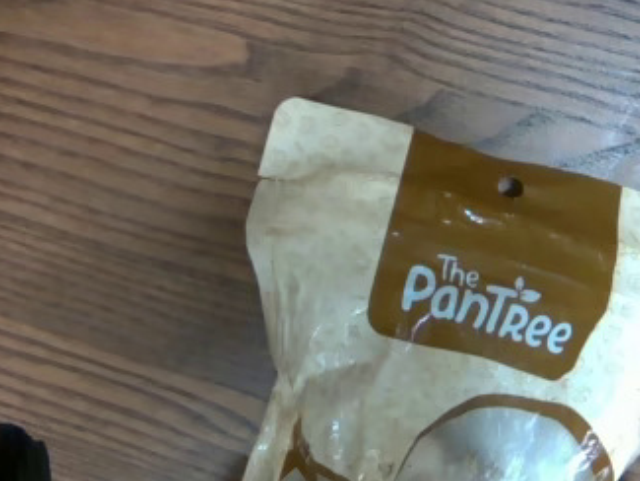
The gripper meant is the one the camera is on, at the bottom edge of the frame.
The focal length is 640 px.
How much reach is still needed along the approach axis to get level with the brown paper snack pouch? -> approximately 8.8cm
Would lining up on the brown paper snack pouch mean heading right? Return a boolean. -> true
